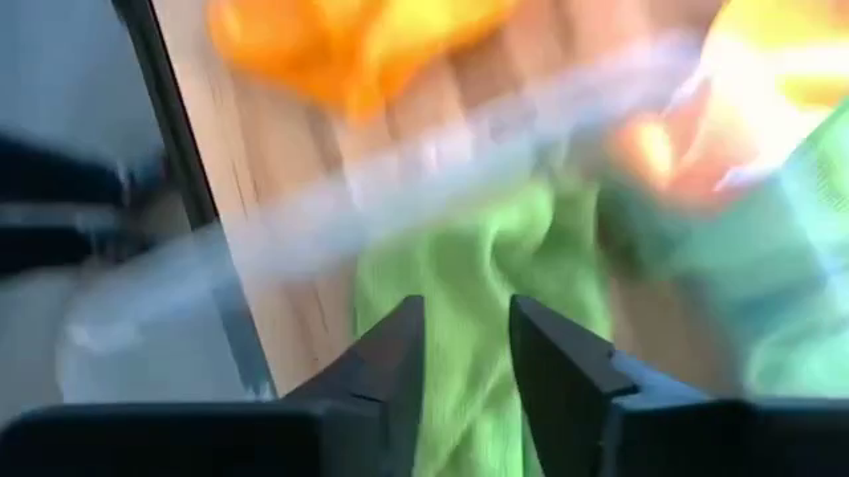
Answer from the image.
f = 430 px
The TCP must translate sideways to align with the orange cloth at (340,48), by 6 cm to the left.
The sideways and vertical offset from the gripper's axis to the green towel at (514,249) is 4 cm to the right and 4 cm down.
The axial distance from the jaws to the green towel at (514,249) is 15 cm.
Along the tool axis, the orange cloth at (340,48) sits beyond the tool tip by 18 cm.
